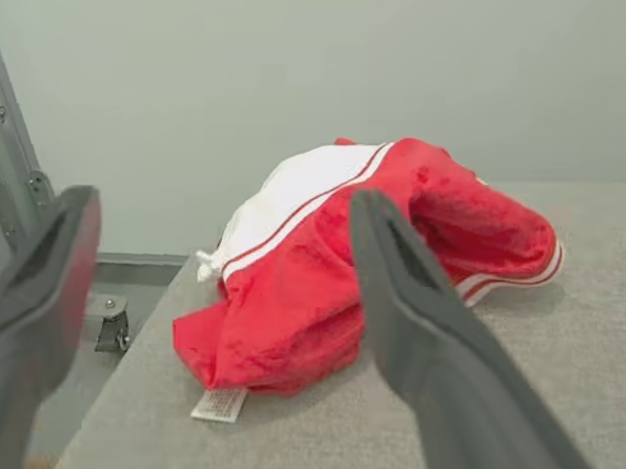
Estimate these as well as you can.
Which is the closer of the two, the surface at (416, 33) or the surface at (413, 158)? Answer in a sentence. The surface at (416, 33) and the surface at (413, 158) differ in depth, and the closer of them is the surface at (413, 158).
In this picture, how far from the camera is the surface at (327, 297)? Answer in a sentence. The camera is separated from the surface at (327, 297) by 12.1 inches.
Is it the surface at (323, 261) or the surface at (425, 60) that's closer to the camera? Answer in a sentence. Looking at the surface at (323, 261) and the surface at (425, 60), the camera sits closer to the surface at (323, 261).
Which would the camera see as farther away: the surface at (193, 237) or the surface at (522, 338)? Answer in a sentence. Comparing how far the surface at (193, 237) and the surface at (522, 338) are from the camera, the farther is the surface at (193, 237).
